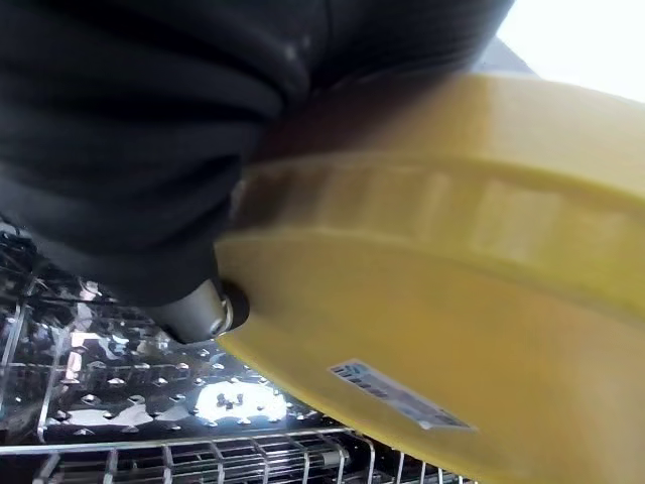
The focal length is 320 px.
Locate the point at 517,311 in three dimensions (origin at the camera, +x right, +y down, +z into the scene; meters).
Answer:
(0.060, 0.015, 0.091)

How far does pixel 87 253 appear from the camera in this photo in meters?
0.063

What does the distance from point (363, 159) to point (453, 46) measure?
28 mm

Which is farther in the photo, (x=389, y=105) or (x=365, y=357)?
(x=365, y=357)

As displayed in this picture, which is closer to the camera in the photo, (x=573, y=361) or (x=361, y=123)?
(x=361, y=123)

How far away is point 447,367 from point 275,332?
7.7cm

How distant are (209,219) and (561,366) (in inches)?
4.72

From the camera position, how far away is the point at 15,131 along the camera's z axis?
4.5 centimetres

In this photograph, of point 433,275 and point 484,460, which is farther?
point 484,460

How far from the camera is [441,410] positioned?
0.549 ft

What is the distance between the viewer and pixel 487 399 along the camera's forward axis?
147 millimetres

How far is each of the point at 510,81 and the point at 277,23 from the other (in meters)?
0.050

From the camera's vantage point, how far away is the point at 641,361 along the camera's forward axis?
0.271 ft

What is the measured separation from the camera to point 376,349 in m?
0.141

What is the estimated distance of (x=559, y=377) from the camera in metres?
0.111

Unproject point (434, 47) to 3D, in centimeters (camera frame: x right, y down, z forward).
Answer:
(2.5, -4.1, 6.3)

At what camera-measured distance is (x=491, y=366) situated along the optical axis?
0.410 feet
